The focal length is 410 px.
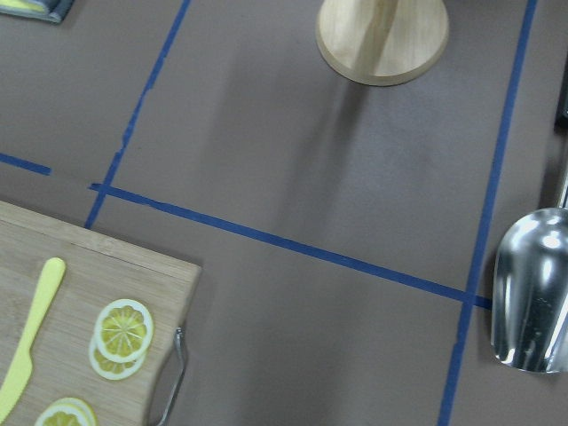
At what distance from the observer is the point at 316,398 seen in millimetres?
386

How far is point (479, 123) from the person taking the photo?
1.438 ft

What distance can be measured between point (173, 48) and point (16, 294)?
1.076 ft

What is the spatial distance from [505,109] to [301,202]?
241 mm

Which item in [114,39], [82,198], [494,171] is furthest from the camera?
[114,39]

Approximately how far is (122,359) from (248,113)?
0.289m

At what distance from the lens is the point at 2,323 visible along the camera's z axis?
417 mm

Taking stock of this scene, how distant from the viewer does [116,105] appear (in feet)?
1.603

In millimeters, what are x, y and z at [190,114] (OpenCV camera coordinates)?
(-110, -112, 475)

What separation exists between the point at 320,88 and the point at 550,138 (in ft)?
0.814

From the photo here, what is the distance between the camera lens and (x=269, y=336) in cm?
40.4

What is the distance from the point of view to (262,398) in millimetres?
391

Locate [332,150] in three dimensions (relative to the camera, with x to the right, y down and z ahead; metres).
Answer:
(0.051, -0.067, 0.447)

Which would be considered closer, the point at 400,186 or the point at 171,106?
the point at 400,186

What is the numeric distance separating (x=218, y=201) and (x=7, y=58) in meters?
0.347

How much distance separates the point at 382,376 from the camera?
0.385 metres

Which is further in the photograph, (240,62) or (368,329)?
(240,62)

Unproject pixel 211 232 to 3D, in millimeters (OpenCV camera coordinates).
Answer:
(-78, 22, 437)

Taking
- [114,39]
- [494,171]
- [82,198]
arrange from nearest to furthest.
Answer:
1. [494,171]
2. [82,198]
3. [114,39]

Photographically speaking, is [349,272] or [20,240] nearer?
[349,272]

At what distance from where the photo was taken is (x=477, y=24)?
18.47 inches

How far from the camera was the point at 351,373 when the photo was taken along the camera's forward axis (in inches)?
15.31

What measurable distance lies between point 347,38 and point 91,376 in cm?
44.6
